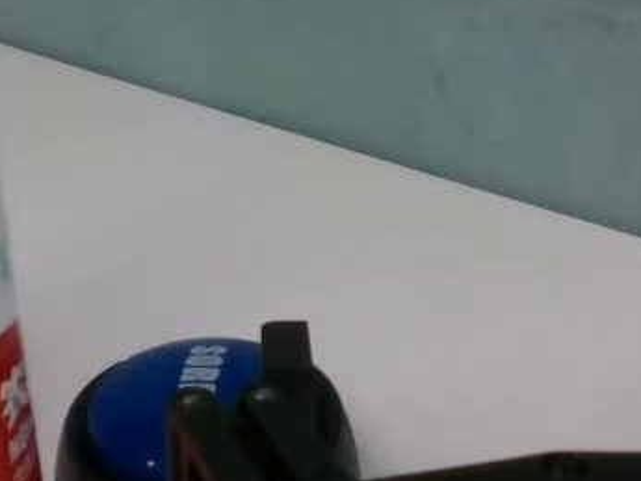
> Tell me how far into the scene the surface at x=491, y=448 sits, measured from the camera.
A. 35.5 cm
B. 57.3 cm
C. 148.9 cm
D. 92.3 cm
A
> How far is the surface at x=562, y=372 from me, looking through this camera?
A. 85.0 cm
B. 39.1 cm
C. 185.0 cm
B
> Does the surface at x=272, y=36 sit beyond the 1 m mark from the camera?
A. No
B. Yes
A
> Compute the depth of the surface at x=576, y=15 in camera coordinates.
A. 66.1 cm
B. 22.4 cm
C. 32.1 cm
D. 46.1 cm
D
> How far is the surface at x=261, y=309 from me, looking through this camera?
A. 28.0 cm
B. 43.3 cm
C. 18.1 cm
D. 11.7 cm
B
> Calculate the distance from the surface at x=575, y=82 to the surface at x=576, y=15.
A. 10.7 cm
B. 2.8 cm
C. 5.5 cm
B
